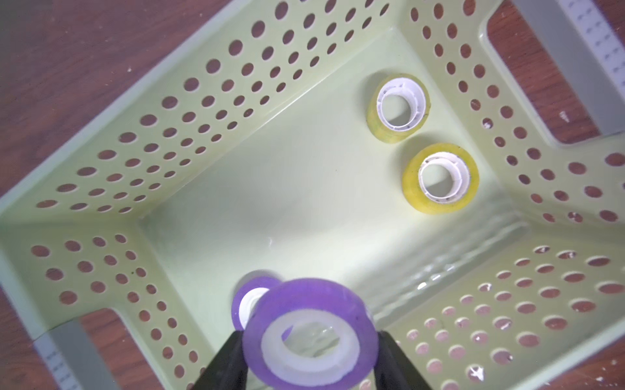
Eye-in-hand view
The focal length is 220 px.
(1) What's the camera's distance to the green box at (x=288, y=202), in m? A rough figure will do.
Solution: 0.18 m
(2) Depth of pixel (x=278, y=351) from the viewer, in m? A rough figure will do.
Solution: 0.09 m
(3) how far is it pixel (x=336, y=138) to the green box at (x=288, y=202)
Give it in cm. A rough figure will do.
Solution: 6 cm
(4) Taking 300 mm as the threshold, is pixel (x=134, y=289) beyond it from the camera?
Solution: no
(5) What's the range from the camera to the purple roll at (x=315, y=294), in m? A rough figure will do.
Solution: 0.08 m
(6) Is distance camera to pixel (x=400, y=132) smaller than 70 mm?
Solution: no
